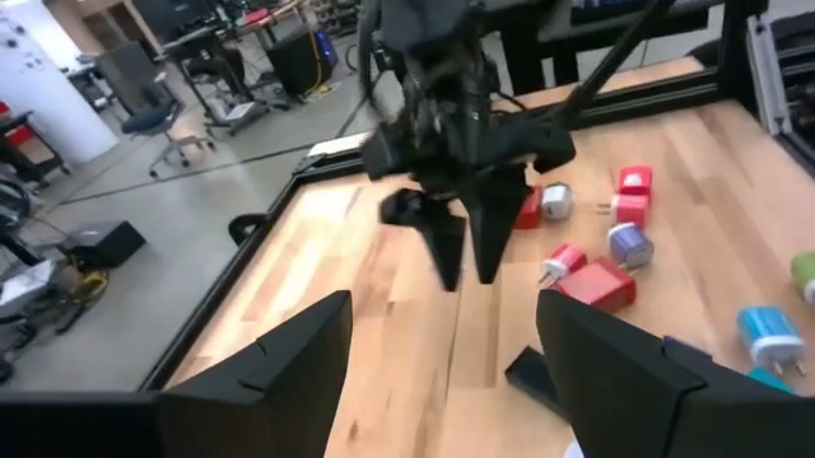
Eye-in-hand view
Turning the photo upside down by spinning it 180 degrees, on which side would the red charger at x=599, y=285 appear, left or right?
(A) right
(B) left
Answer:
B
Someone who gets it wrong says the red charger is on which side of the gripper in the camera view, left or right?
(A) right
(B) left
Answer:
B
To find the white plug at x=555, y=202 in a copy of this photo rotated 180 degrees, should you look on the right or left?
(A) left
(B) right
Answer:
A
